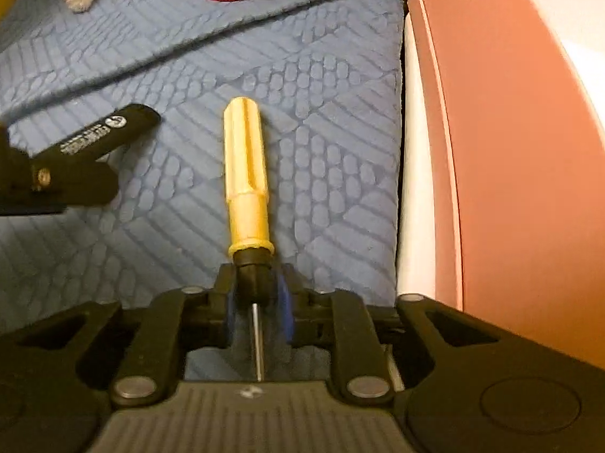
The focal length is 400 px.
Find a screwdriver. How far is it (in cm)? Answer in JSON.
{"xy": [251, 251], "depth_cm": 14.5}
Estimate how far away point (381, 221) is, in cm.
18.6
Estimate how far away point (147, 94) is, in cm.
24.1
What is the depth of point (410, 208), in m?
0.196
